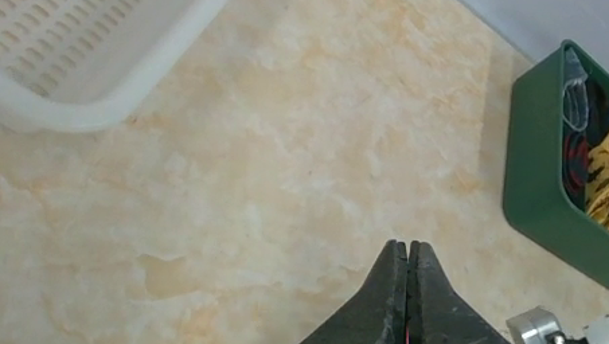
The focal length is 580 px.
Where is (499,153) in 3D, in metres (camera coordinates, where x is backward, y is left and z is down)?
(-0.625, -0.218, -0.021)

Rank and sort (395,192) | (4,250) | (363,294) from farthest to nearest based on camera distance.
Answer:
(395,192), (4,250), (363,294)

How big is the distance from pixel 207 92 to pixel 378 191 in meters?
0.165

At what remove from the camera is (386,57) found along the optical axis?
1.912ft

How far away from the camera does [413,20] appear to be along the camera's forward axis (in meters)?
0.628

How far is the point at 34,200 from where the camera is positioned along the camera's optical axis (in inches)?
14.51

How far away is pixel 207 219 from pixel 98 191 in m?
0.071

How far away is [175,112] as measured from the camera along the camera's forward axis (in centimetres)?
43.8

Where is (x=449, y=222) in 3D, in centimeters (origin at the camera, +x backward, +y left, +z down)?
(-54.3, -14.0, 4.8)

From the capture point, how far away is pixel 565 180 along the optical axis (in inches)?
21.52

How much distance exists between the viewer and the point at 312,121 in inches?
19.68

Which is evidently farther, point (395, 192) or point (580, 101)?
point (580, 101)

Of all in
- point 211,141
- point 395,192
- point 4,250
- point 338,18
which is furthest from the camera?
point 338,18

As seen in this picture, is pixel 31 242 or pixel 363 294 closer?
pixel 363 294

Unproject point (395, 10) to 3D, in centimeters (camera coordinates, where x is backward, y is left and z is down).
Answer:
(-61.9, -9.9, -17.4)

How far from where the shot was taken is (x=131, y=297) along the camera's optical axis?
37.5 cm

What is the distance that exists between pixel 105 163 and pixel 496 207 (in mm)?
379

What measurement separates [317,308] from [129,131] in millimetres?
181

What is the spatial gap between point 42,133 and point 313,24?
257 millimetres

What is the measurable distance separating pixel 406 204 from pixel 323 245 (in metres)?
0.103

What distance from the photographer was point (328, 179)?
48.7 cm

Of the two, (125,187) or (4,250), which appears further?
(125,187)

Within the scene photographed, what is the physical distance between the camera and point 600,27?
27.52 inches
